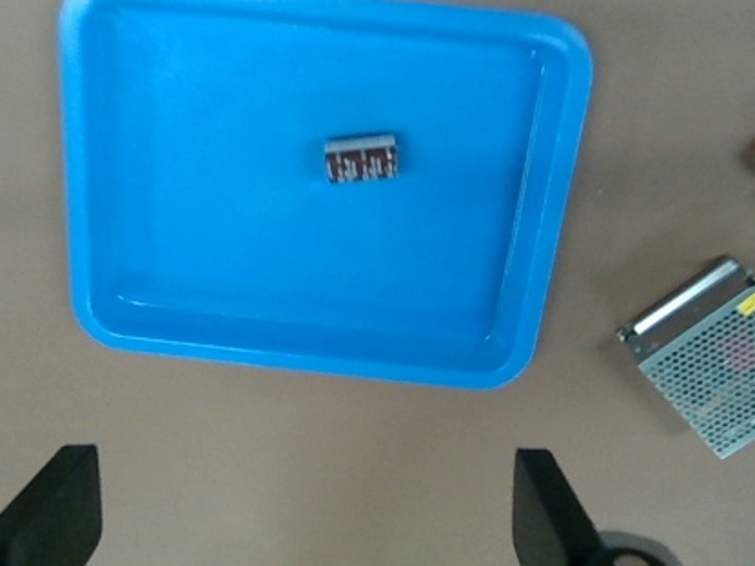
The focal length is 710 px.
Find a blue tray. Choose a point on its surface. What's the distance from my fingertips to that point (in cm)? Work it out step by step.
Where the fingertips would meet: pixel (306, 487), depth: about 16.4 cm
Blue tray: pixel (218, 249), depth: about 51.4 cm
Ahead = object depth - fingertip depth = 51.4 - 16.4 = 35.0 cm
Right of the fingertips: about -8.6 cm
Down from the fingertips: about -4.2 cm
Distance = sqrt(ahead^2 + right^2 + down^2) = sqrt(35.0^2 + (-8.6)^2 + (-4.2)^2) = 36.3 cm
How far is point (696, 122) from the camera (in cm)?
47.2
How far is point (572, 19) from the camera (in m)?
0.45
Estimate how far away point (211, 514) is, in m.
0.60
